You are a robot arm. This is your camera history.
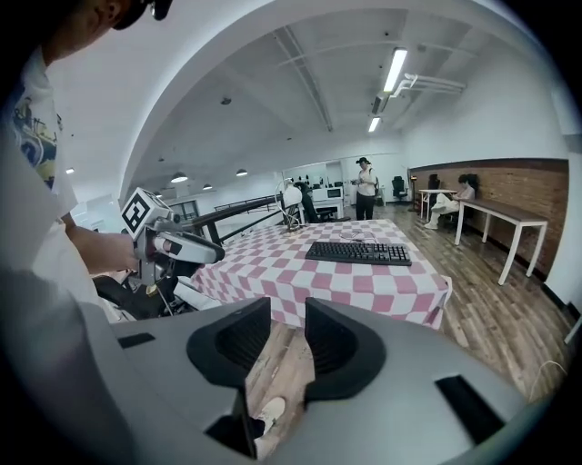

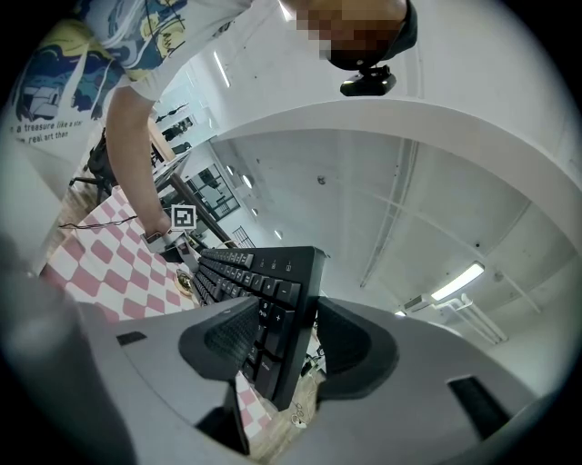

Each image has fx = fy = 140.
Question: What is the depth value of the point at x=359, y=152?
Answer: approximately 7.1 ft

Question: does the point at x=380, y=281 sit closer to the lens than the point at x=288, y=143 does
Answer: no

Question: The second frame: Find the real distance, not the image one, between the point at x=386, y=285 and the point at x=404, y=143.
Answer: approximately 13.7 ft

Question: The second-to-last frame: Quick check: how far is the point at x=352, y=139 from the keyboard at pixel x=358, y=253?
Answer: approximately 21.6 ft

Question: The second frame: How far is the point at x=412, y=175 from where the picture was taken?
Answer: approximately 5.1 ft

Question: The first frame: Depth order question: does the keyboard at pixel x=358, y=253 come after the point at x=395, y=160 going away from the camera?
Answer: no

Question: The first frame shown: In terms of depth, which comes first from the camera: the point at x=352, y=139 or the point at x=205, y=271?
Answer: the point at x=205, y=271

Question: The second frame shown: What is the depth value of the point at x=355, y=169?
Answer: approximately 8.1 ft

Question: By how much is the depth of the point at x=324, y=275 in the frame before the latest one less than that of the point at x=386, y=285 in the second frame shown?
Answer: 10.7 ft

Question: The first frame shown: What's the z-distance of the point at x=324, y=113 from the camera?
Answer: approximately 11.9 ft

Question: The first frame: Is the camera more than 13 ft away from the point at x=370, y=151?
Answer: yes

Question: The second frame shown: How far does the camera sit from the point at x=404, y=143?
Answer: approximately 4.6 ft

